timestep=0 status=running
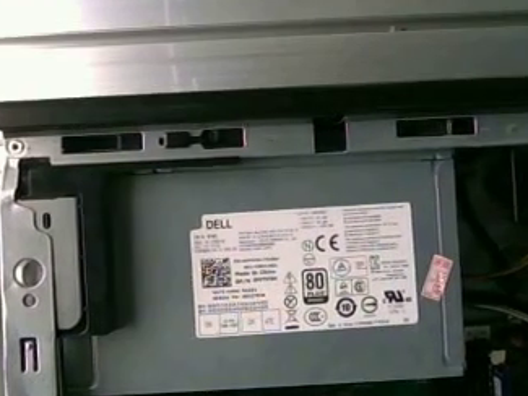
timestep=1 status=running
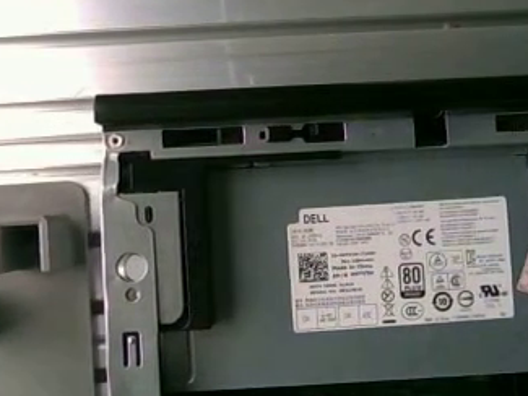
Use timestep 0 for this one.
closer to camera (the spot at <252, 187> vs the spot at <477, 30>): The spot at <252, 187>
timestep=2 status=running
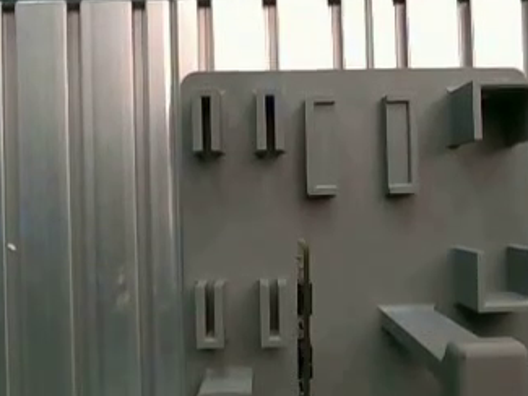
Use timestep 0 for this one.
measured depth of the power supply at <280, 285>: 8.8 inches
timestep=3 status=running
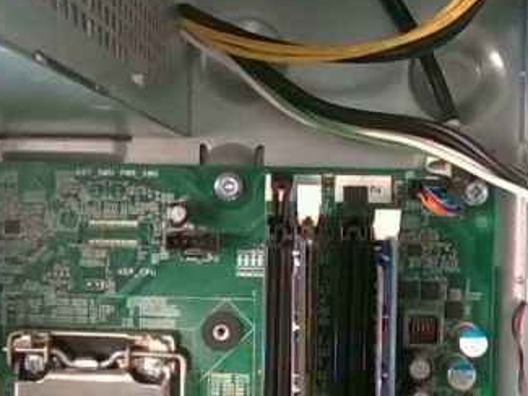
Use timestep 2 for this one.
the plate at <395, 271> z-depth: 15.0 inches
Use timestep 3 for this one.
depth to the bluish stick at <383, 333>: 6.7 inches
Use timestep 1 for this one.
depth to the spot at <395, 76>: 15.0 inches
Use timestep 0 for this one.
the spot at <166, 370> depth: 8.7 inches
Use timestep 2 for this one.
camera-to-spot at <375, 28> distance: 15.3 inches
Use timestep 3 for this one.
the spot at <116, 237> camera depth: 7.6 inches
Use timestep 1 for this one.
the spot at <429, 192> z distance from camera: 8.8 inches
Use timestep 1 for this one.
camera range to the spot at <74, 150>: 14.9 inches
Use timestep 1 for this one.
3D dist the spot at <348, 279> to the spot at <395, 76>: 7.6 inches
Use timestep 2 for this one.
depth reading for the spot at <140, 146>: 15.2 inches
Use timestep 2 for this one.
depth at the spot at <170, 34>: 15.3 inches
